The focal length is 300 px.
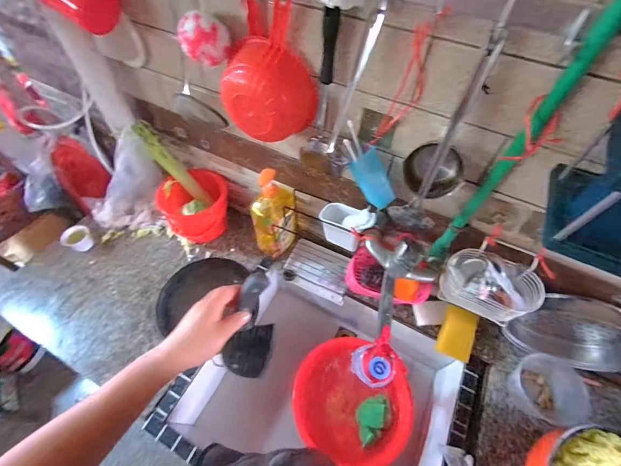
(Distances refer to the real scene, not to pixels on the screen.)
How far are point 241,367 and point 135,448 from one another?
1124mm

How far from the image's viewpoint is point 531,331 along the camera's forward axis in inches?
28.81

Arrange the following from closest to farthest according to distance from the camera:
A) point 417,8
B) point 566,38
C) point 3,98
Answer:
point 566,38 → point 417,8 → point 3,98

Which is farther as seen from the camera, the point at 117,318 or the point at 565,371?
the point at 117,318

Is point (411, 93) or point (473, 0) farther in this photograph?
point (411, 93)

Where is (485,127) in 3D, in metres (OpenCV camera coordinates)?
(0.261, -0.157, 0.454)

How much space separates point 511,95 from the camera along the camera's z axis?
0.415 m

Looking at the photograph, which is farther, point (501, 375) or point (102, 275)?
point (102, 275)

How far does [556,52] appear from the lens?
358mm

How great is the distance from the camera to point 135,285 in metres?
0.874

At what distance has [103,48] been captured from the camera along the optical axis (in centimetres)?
68.5

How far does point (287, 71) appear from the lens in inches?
20.22

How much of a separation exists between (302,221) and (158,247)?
1.529 ft

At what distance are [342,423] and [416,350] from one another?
1.011 ft

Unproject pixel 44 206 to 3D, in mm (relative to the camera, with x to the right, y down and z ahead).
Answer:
(-949, -93, 1082)

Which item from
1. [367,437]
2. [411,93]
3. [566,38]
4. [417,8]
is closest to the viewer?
[566,38]

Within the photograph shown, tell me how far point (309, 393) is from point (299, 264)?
1.155ft

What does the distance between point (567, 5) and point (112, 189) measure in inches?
42.05

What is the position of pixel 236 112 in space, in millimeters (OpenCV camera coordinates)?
(-137, -223, 564)

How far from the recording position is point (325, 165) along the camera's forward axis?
0.697m

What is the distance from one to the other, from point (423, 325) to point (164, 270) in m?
0.756

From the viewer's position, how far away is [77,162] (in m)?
1.078

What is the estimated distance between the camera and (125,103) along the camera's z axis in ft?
2.765
